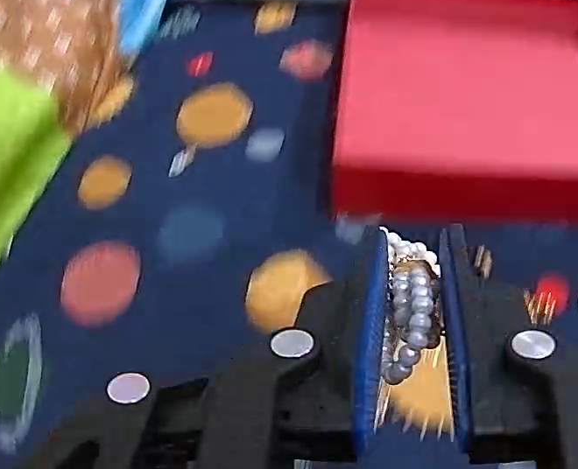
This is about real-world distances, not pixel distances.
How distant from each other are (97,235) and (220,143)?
0.107 meters

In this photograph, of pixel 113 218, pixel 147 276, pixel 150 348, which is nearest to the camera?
pixel 150 348

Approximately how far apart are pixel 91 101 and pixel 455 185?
0.283m

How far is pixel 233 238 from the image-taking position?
1.037ft

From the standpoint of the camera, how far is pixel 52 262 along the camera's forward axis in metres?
0.307

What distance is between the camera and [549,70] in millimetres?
408

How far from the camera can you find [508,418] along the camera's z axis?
66mm

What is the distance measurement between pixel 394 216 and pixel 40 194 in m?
0.235

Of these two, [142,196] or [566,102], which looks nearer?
[142,196]

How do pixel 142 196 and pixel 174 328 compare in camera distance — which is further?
pixel 142 196

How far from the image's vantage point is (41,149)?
13.82 inches

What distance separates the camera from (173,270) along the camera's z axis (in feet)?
0.994

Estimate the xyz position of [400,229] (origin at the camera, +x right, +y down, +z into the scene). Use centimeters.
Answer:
(6.5, -0.2, 31.2)

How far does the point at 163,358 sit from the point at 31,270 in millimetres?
103

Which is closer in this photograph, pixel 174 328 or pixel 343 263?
pixel 174 328

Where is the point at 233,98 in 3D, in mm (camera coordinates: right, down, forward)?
(-43, -99, 393)

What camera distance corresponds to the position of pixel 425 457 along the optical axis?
233 mm

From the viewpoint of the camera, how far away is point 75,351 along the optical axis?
0.272 meters

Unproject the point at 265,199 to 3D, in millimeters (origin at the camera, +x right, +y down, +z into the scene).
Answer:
(-14, -21, 333)

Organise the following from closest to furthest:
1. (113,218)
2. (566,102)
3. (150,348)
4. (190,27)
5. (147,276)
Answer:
(150,348) → (147,276) → (113,218) → (566,102) → (190,27)

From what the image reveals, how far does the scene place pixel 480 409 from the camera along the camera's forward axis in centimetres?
6.7

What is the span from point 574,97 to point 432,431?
0.301 metres

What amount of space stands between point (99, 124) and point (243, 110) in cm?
11.1
